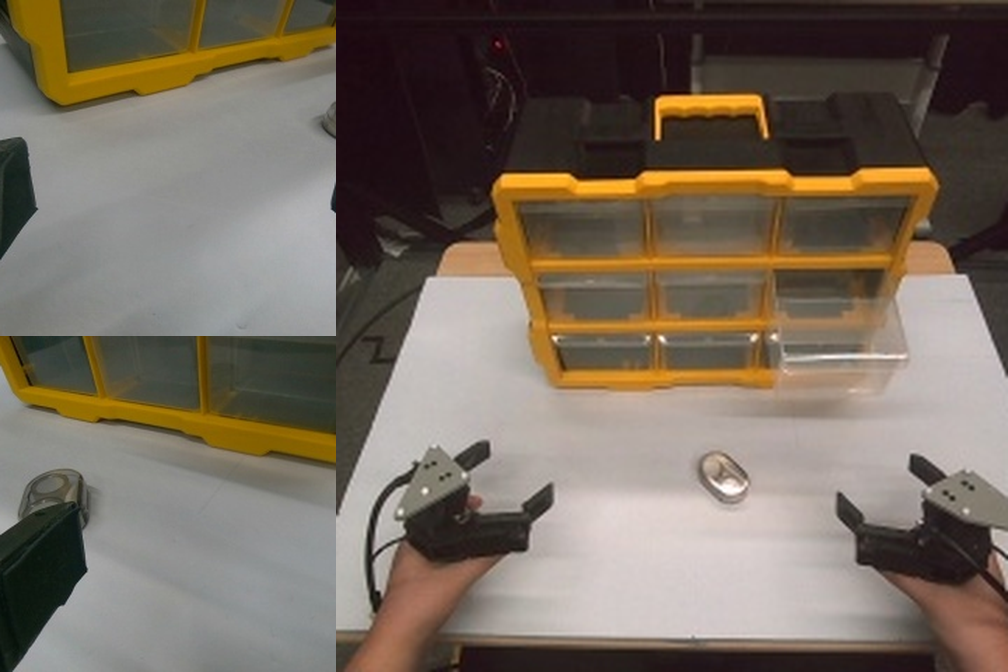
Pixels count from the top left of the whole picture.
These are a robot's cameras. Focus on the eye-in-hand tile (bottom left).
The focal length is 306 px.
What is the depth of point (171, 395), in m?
0.28
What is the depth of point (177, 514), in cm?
21.0
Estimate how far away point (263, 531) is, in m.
0.19
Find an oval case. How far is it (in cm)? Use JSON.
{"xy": [53, 493], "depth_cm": 20.7}
